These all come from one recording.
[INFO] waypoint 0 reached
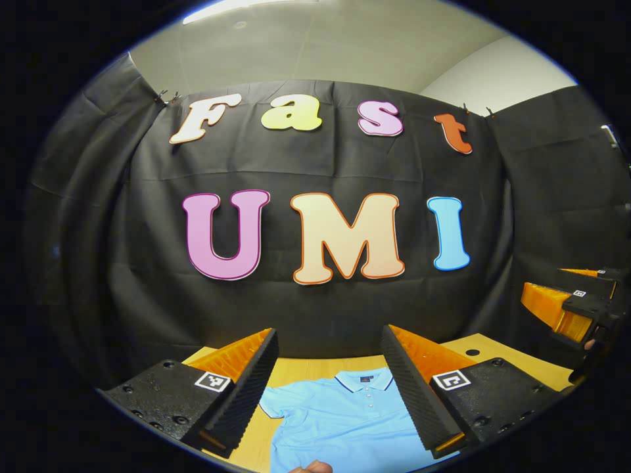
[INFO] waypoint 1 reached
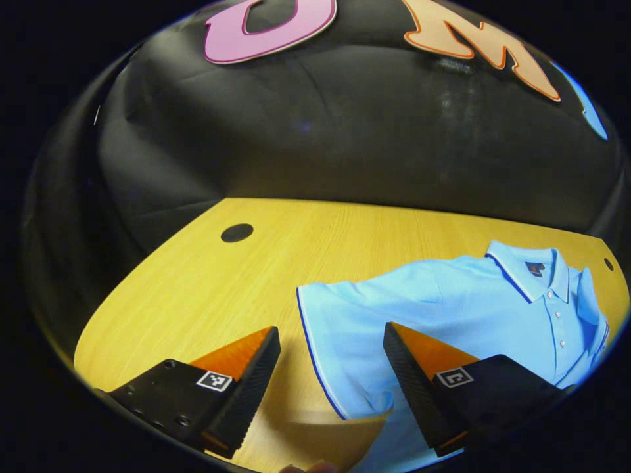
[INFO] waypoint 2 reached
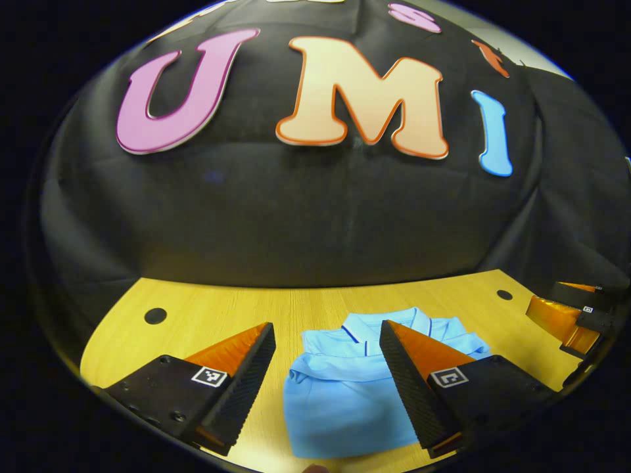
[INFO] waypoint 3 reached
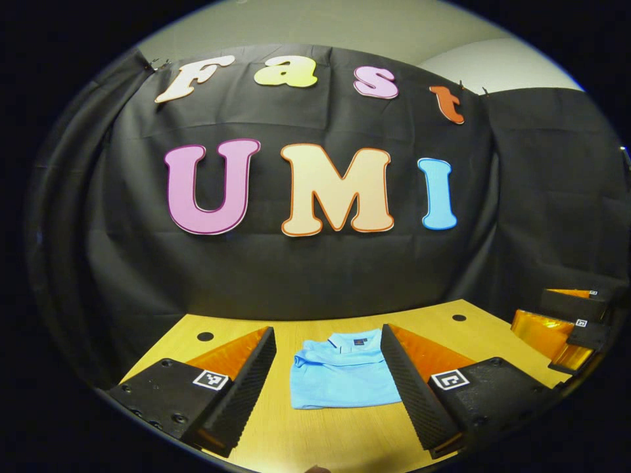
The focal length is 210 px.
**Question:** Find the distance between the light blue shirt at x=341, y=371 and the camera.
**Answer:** 0.359 m

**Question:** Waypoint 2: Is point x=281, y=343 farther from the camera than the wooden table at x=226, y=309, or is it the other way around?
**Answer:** the wooden table at x=226, y=309

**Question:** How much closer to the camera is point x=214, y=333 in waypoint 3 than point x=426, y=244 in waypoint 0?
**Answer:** 0.105 m

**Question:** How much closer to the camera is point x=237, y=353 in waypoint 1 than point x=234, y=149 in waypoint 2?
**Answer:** 0.191 m

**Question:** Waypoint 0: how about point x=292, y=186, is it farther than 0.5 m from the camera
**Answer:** yep

